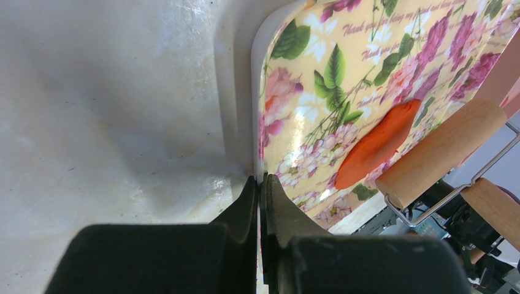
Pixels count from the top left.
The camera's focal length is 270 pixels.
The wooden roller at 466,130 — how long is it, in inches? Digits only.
4.5
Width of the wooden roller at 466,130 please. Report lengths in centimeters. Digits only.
3.2
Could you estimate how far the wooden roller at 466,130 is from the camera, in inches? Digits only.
8.3
